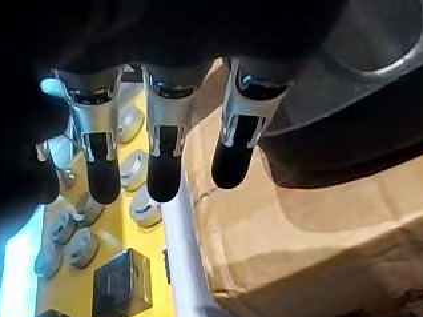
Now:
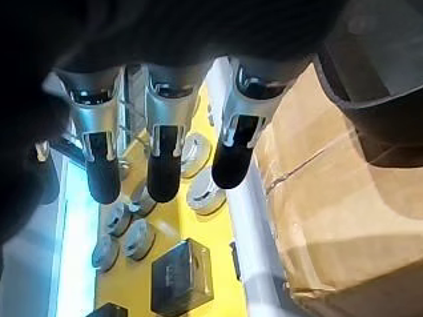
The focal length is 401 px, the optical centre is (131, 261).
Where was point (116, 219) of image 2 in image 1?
[60, 227]
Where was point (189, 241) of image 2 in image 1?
[130, 251]
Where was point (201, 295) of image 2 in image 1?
[140, 302]
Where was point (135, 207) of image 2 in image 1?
[79, 216]
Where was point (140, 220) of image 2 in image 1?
[84, 229]
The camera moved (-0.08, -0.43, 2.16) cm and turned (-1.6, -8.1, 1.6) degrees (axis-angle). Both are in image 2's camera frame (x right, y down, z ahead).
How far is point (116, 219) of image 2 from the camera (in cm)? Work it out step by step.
Same point in image 1: (60, 227)
Lens distortion: small
Without the rotation = (60, 227) rotated by (1.6, 8.1, -1.6) degrees = (116, 217)
Shift in y = 217 − 219 = -2 px, too small to triangulate
Estimated depth ≈ 90.7 cm
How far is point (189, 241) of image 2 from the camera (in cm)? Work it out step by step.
Same point in image 1: (130, 251)
Lens distortion: small
Without the rotation = (130, 251) rotated by (1.6, 8.1, -1.6) degrees = (187, 239)
Shift in x = 187 − 189 = -2 px, too small to triangulate
Estimated depth ≈ 68.1 cm
